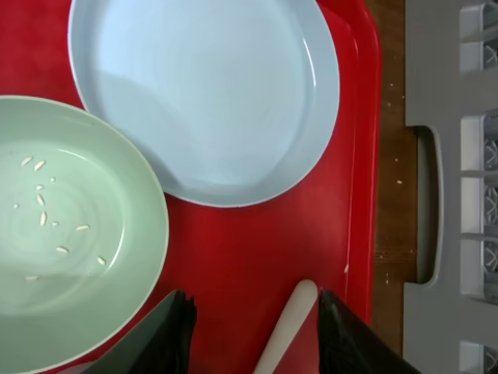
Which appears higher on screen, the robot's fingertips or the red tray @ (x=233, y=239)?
The red tray @ (x=233, y=239).
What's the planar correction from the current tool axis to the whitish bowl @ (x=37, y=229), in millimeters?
Left by 119 mm and down by 29 mm.
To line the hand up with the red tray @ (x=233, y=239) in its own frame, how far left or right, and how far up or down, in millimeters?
Left by 15 mm and down by 67 mm.
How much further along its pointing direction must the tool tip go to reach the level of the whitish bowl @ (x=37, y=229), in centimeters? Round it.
8 cm.
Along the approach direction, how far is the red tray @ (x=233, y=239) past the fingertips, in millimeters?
129 mm.
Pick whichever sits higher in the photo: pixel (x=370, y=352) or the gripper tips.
The gripper tips.
